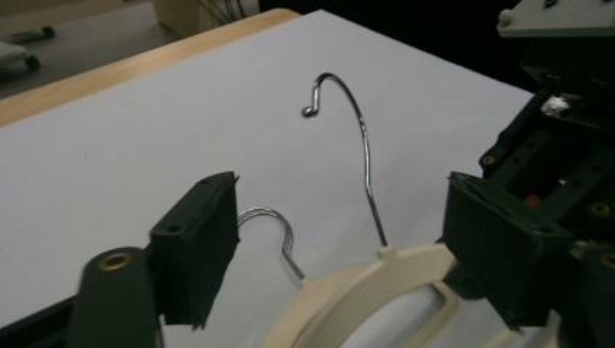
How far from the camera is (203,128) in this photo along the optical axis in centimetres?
33.3

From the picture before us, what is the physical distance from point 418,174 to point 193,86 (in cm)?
28.1

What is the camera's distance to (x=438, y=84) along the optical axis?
1.358 ft

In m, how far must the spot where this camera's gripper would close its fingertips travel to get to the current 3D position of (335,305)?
0.051

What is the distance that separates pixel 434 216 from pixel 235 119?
22.4 centimetres

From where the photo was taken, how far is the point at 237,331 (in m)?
0.201

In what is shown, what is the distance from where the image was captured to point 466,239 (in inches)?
3.44

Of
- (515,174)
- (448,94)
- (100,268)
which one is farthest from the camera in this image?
(448,94)

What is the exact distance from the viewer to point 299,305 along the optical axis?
0.676 feet

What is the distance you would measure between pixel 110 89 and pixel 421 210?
14.70 inches

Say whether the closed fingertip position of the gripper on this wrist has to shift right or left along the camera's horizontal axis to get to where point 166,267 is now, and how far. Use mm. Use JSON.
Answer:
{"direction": "left", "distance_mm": 41}

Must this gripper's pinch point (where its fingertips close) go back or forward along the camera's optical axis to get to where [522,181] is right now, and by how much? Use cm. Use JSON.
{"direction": "forward", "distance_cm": 4.4}

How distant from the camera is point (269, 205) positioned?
26.9 centimetres

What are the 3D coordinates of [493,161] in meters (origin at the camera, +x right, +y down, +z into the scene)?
(0.101, -0.007, 0.170)

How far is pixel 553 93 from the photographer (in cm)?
16.4

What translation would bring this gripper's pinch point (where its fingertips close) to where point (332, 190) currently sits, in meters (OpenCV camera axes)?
(0.013, 0.007, 0.171)

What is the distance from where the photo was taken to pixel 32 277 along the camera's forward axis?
21.7 cm

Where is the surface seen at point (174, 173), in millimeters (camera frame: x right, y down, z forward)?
(-122, -1, 289)

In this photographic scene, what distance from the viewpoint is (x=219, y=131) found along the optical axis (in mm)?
331

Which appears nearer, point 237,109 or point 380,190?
point 380,190

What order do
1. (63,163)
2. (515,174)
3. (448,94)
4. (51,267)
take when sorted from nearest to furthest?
(515,174) → (51,267) → (63,163) → (448,94)

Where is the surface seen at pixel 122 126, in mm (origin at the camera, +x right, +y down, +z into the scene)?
(-195, -50, 329)

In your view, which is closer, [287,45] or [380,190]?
[380,190]

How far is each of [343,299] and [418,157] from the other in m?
0.221

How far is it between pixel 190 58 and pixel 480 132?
0.379 metres

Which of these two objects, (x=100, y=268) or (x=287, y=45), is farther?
(x=287, y=45)

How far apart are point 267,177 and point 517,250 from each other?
0.237 meters
